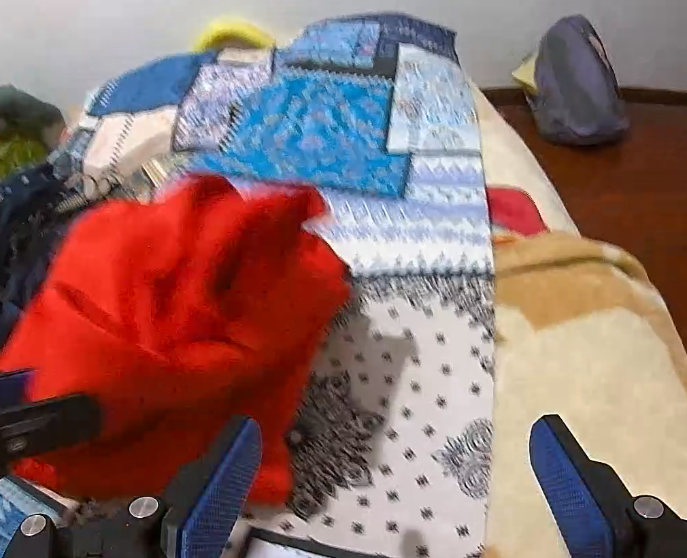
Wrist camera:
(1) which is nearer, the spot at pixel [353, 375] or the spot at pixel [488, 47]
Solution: the spot at pixel [353, 375]
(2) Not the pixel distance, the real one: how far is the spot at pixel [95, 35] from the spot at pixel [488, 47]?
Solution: 1.44 m
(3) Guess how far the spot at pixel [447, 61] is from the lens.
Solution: 0.60 m
